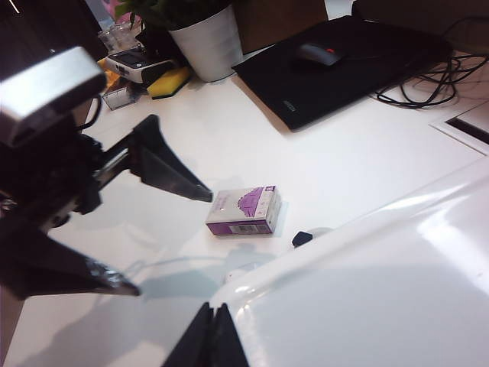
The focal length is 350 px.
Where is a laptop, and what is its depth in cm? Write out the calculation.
Position in the image: (344, 61)
Opposite edges: (259, 99), (411, 29)
Size in the image = √((411 - 259)² + (99 - 29)²) = 167 px
Actual size ≈ 29.8 cm
Distance = focal length × actual size / size in the image = 350 × 29.8 / 167 = 62.5 cm
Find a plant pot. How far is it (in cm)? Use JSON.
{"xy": [206, 37], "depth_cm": 78.0}
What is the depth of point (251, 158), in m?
0.52
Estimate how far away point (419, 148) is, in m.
0.41
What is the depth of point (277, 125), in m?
0.57
